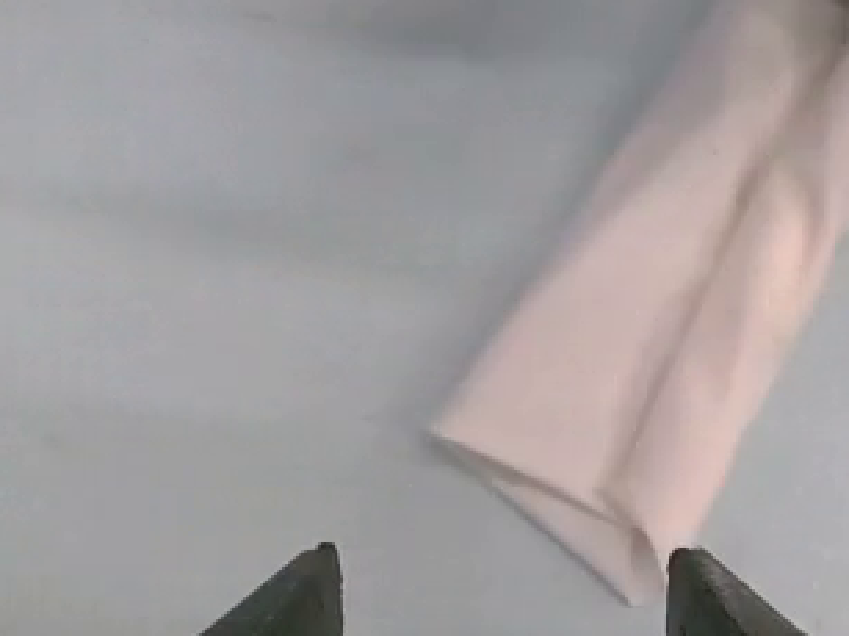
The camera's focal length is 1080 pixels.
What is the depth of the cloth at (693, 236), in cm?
25.2
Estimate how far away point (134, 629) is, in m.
0.27
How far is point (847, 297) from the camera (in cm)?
24.4
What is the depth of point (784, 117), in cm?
24.9
